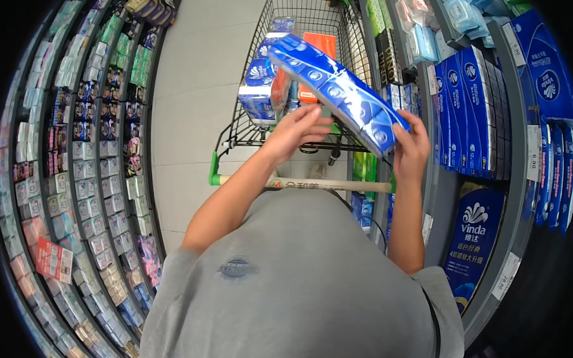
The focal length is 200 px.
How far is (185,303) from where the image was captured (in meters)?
0.158

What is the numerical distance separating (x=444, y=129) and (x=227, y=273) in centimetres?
63.3

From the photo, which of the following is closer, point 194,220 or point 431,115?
point 194,220

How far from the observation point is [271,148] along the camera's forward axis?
0.338 m

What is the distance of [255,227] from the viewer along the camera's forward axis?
0.316m

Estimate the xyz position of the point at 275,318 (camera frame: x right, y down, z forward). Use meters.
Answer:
(-0.012, 0.133, 0.152)

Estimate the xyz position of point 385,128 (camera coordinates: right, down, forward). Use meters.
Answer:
(0.169, -0.090, 0.299)

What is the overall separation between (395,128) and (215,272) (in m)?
0.340

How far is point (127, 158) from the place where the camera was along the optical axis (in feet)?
3.843

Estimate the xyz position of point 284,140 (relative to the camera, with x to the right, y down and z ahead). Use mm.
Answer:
(-3, -66, 331)

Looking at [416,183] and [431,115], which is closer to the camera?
[416,183]

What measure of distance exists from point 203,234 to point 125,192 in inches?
52.70

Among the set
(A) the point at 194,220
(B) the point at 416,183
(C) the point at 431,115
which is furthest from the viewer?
(C) the point at 431,115

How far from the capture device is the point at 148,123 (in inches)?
53.50

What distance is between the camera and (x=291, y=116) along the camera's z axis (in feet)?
1.177

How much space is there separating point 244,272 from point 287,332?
0.087 m

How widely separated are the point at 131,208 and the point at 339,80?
5.429 ft

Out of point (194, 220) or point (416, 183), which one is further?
point (194, 220)

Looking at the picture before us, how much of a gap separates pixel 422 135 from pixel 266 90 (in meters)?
0.453

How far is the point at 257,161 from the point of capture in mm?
338

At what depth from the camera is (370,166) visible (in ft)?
3.400

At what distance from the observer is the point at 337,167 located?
1422 millimetres

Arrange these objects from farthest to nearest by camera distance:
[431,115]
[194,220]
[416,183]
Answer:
[431,115] > [194,220] > [416,183]
